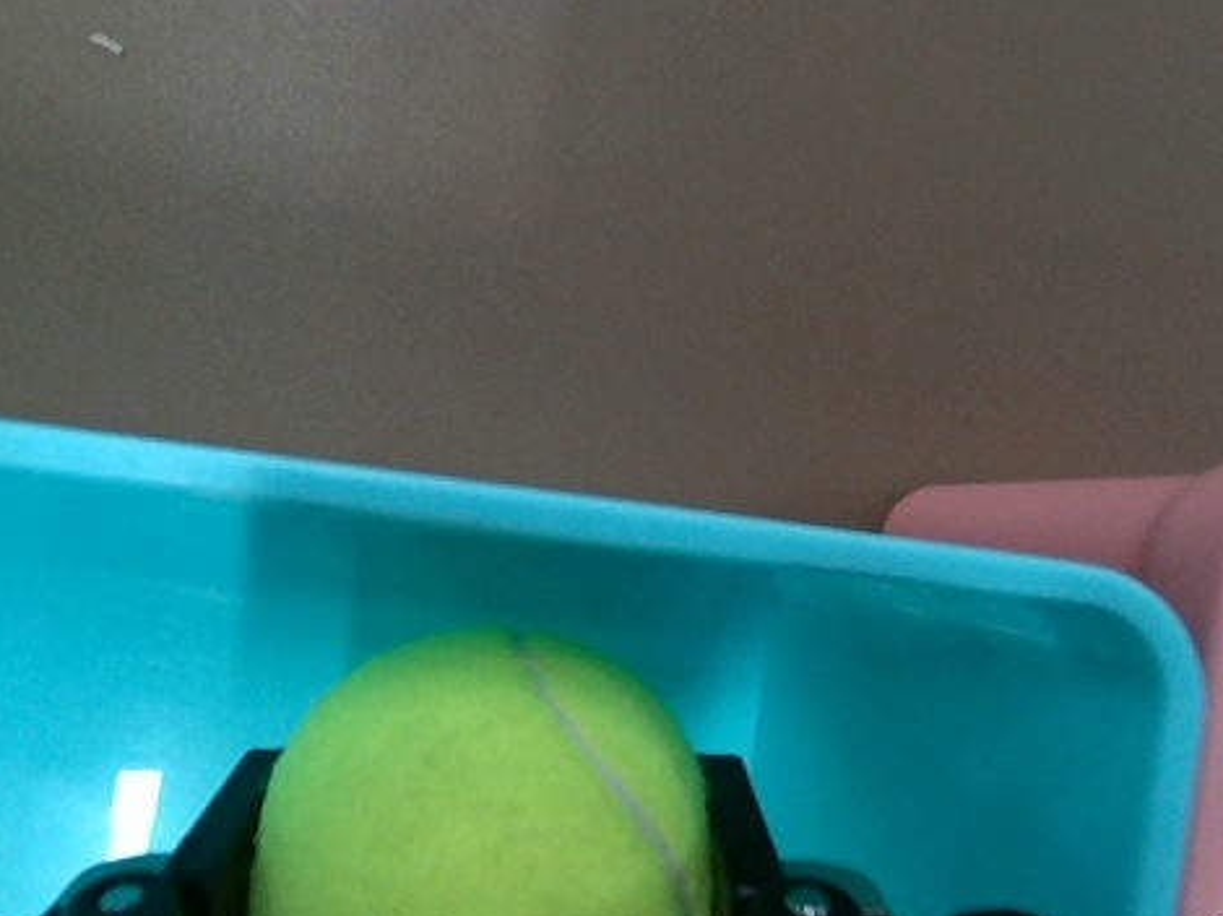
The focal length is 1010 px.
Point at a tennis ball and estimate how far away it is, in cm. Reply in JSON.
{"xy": [482, 862], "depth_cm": 11.5}
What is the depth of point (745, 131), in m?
0.202
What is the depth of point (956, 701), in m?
0.140
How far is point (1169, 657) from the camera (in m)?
0.105
